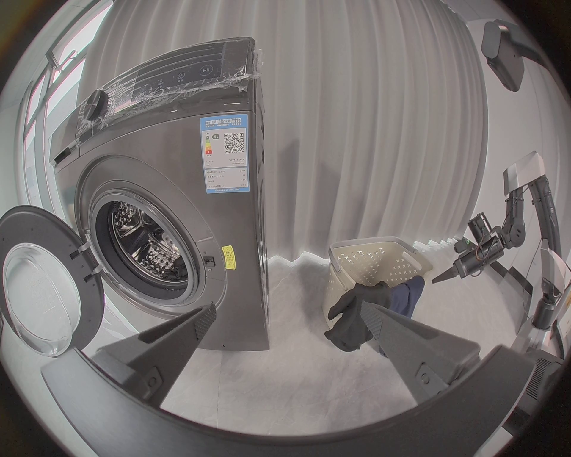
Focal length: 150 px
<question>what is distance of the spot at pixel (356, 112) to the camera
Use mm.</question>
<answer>Around 632 millimeters</answer>
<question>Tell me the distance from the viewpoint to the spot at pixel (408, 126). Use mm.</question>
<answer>Around 655 millimeters</answer>
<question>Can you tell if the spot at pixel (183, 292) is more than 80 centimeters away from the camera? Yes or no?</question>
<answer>No</answer>
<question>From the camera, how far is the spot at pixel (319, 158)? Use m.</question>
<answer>Around 0.784 meters</answer>
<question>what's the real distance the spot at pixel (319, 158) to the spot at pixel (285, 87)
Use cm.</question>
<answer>Around 39.9 centimeters</answer>
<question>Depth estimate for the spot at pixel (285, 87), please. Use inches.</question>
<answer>Around 22.4 inches</answer>
